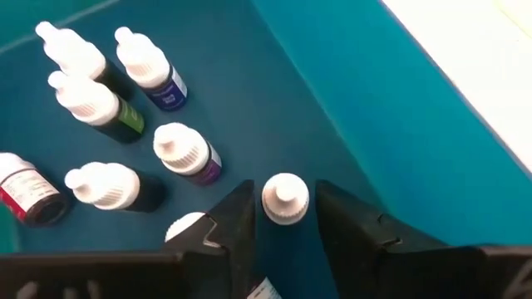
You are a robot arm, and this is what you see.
If the camera photo were rotated 360 degrees, which side of the small white-capped bottle at pixel (150,70) would the white cap at pixel (285,191) appear on: right or left?

right

A cursor meant for the white cap at pixel (285,191) was placed on the small white-capped bottle at pixel (150,70) by mistake. Which direction, as seen in this photo, corrects it: left or right?

right

